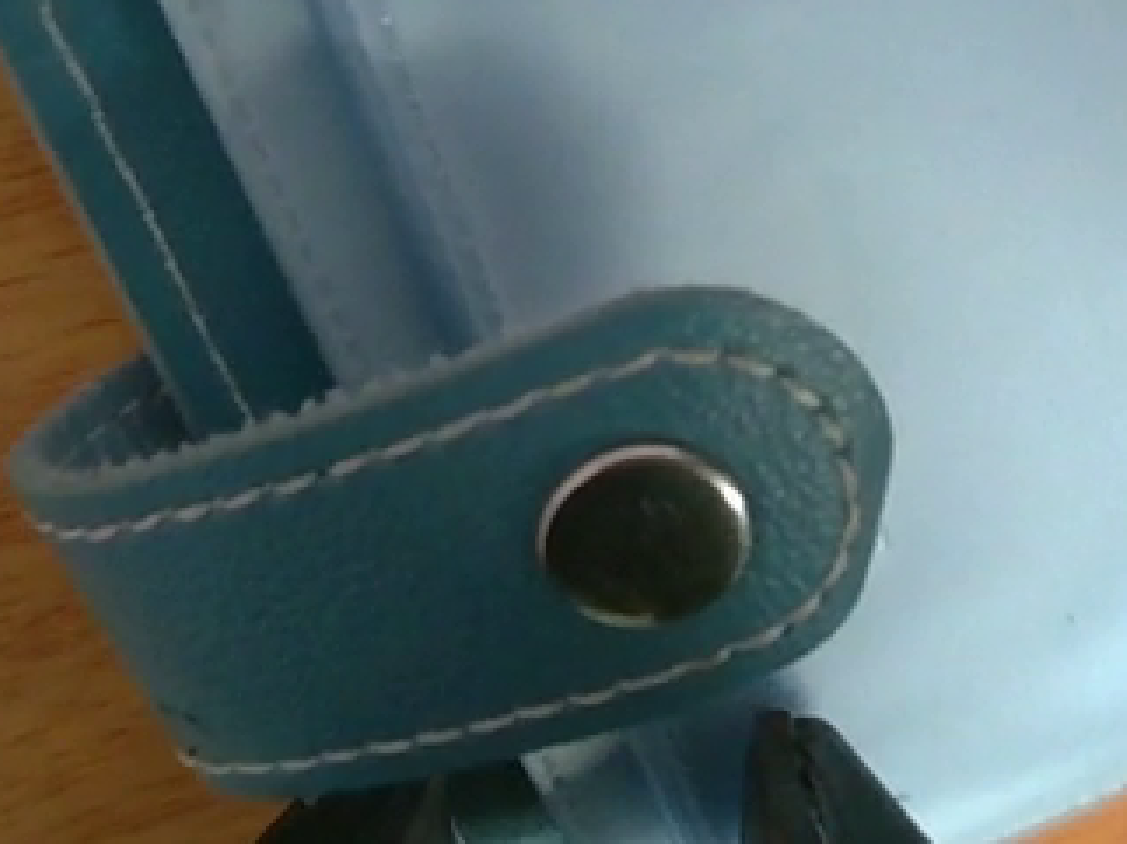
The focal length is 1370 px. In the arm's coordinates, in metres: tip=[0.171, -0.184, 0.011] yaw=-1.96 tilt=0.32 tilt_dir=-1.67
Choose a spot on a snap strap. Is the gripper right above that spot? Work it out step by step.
Snap strap: at (572, 530)
Going straight down, the gripper lands at: (596, 794)
Offset right in the image ≈ -0.008 m
Offset up in the image ≈ 0.033 m
Image right, in the arm's axes = (cos(yaw), sin(yaw)) = (cos(-1.96), sin(-1.96)) = (-0.379, -0.925)
Image up, in the arm's axes = (-sin(yaw), cos(yaw)) = (0.925, -0.379)
Move = offset right * image right + offset up * image up = -0.008 * (-0.379, -0.925) + 0.033 * (0.925, -0.379) = (0.034, -0.005) m
Target = tip + move = (0.171, -0.184) + (0.034, -0.005) = (0.205, -0.189) m
Length of the move = sqrt(0.034^2 + (-0.005)^2) = 0.034 m
Lined up (within 0.02 m)? 0.034 >= 0.02, so no
